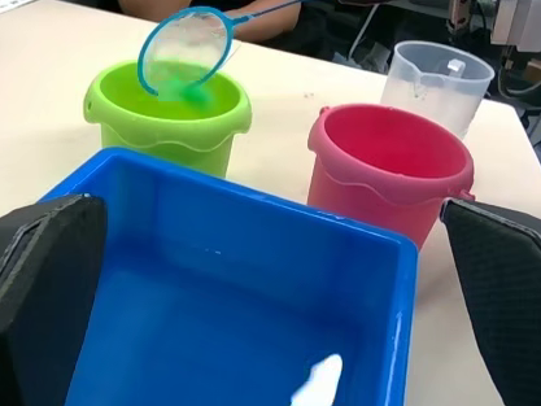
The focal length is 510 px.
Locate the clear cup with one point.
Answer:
(439, 83)

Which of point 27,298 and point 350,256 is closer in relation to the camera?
point 27,298

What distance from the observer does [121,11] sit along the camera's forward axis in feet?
3.008

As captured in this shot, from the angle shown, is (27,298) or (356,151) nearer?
(27,298)

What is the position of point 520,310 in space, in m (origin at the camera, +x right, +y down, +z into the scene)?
(0.036, 0.015, 0.073)

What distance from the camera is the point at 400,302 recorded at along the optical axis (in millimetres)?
234

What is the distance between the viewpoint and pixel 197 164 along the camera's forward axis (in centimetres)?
35.4

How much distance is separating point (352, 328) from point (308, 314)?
0.086 feet

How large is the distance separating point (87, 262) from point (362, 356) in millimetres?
208

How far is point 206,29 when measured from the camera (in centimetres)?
36.1

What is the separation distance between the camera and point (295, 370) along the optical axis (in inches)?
10.60

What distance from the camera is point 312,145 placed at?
33.0cm

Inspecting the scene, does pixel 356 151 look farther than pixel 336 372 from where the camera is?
Yes

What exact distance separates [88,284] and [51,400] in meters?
0.022

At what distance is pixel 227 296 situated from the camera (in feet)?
1.000

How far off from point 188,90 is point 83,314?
0.321 meters

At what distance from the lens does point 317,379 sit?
269 millimetres

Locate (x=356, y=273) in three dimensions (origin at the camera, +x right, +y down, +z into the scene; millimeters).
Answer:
(46, 38, 275)
